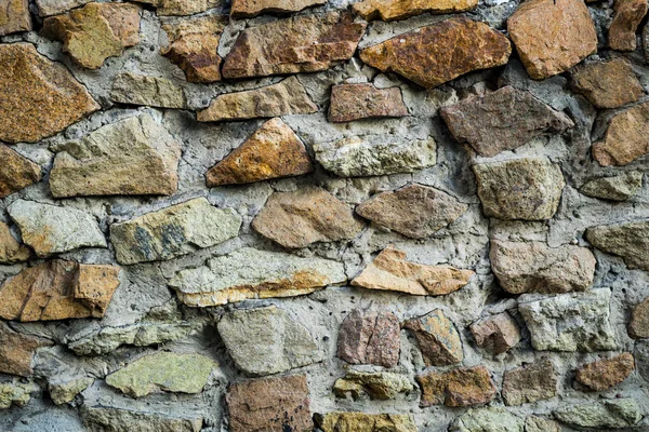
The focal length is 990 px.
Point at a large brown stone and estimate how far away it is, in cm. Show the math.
Position in the image: (440, 52)
Edges: (361, 59), (510, 44)
Size in the image = sqrt((510 - 361)**2 + (59 - 44)**2) = 150 px
Physical size ~ 28.9 cm
Distance = focal length * physical size / size in the image = 990 * 28.9 / 150 = 190.7 cm
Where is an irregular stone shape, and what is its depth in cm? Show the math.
Position in the image: (255, 278)
Edges: (169, 284), (344, 269)
Size in the image = sqrt((344 - 169)**2 + (284 - 269)**2) = 176 px
Physical size ~ 34.1 cm
Distance = focal length * physical size / size in the image = 990 * 34.1 / 176 = 191.8 cm
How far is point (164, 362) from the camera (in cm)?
191.5
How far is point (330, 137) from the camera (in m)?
1.933
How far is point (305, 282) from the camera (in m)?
1.929
